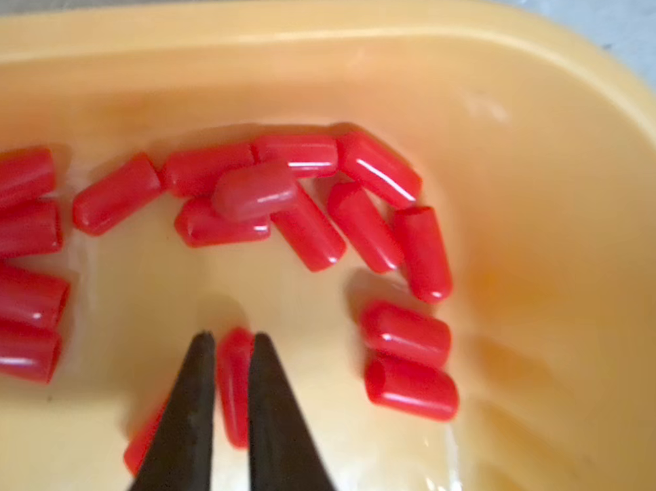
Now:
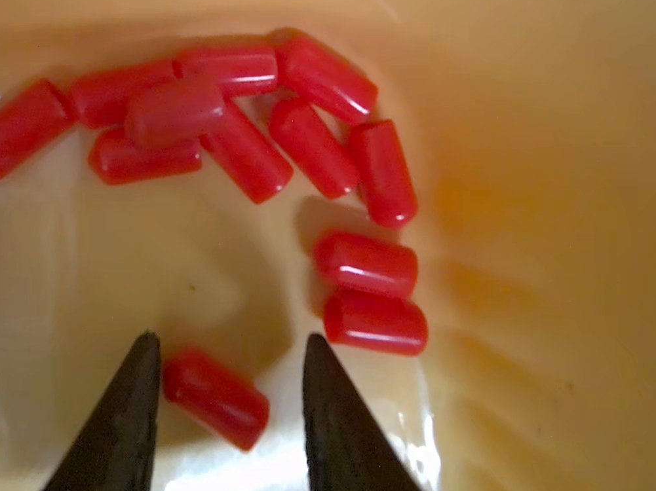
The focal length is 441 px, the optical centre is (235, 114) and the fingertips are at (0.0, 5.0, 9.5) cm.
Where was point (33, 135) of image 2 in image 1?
[132, 199]
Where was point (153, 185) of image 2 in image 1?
[226, 249]
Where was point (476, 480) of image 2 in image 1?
out of view
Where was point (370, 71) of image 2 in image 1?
[416, 163]
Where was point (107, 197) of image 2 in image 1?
[188, 257]
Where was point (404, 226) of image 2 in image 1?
[440, 302]
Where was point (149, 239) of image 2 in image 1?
[219, 296]
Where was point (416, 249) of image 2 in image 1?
[450, 323]
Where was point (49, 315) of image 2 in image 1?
[128, 356]
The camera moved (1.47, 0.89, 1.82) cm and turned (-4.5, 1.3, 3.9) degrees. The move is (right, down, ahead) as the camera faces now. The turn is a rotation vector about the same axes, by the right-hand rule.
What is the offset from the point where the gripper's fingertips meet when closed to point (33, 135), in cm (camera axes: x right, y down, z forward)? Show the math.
In image 1: (132, 199)
Lens distortion: small
With the camera's turn undone = (132, 199) rotated by (4.5, -1.3, -3.9) degrees = (128, 171)
Disparity in x = 128 - 33 = 95 px
Pixels from centre = 128 - 235 = -107 px
Depth = (focal length * move right - pixels from centre * move ahead) / disparity = (441 * 1.47 - (-107) * 1.82) / 95 = (648.27 - (-194.74)) / 95 = 843.01 / 95 = 8.9 cm
Right of the camera = (x - centre x) * depth / focal length = (33 - 235) * 8.9 / 441 = -4.1 cm
Down from the camera = (y - centre y) * depth / focal length = (135 - 114) * 8.9 / 441 = 0.4 cm
Offset = (right, down, depth) - fingertips = (-4.1, 0.4, 8.9) - (0.0, 5.0, 9.5) = (-4.1, -4.6, -0.6) cm
If I closed now, would that point be between the fingertips? no
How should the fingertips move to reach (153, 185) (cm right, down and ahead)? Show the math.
In image 1: (226, 249)
Lens distortion: small
With the camera's turn undone = (226, 249) rotated by (4.5, -1.3, -3.9) degrees = (224, 213)
Disparity in x = 224 - 153 = 71 px
Pixels from centre = 224 - 235 = -11 px
Depth = (focal length * move right - pixels from centre * move ahead) / disparity = (441 * 1.47 - (-11) * 1.82) / 71 = (648.27 - (-20.02)) / 71 = 668.29 / 71 = 9.4 cm
Right of the camera = (x - centre x) * depth / focal length = (153 - 235) * 9.4 / 441 = -1.7 cm
Down from the camera = (y - centre y) * depth / focal length = (185 - 114) * 9.4 / 441 = 1.5 cm
Offset = (right, down, depth) - fingertips = (-1.7, 1.5, 9.4) - (0.0, 5.0, 9.5) = (-1.7, -3.5, -0.1) cm
If I closed now, would that point be between the fingertips? no
